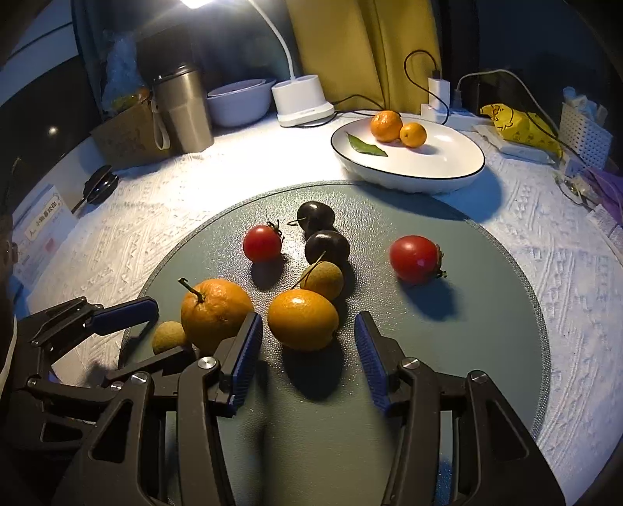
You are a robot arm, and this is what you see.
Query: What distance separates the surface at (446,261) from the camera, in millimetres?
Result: About 150 millimetres
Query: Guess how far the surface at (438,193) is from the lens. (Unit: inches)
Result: About 7.9 inches
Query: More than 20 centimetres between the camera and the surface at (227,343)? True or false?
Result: False
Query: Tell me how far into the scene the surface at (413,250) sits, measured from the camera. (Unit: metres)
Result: About 0.130 metres
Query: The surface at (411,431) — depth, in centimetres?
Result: About 4.6 centimetres
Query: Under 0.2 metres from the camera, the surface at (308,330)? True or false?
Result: True
